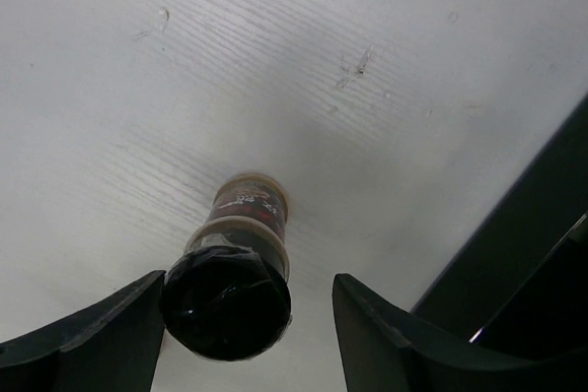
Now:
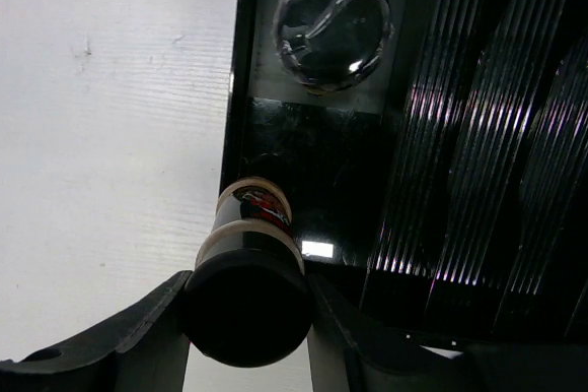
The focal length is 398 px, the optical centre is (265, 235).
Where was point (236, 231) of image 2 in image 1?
moved
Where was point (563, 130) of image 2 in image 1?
out of view
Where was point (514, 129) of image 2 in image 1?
out of view
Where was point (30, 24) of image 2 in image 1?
[311, 4]
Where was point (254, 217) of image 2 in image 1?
moved
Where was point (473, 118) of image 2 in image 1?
out of view
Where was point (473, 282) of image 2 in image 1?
out of view
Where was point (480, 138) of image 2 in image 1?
out of view
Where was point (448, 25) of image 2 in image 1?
out of view
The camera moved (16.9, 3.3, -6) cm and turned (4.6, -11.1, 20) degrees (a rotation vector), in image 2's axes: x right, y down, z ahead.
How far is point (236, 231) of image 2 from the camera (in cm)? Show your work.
Same point in image 1: it moved, so can't triangulate
Estimated depth ≈ 14.1 cm
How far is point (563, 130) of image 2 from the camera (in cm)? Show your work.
Same point in image 1: out of view, so can't triangulate
Estimated depth ≈ 22.6 cm
